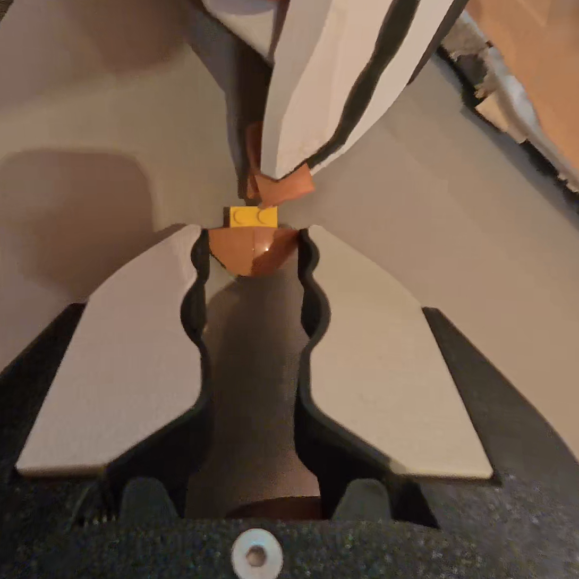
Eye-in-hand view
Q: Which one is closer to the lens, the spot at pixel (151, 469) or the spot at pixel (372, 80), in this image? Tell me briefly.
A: Closer: the spot at pixel (151, 469)
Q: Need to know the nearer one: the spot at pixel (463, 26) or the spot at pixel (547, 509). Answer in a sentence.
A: The spot at pixel (547, 509) is closest.
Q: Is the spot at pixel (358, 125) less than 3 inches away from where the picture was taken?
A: No
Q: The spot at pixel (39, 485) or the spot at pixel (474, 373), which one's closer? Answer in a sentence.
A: The nearer one is the spot at pixel (39, 485).
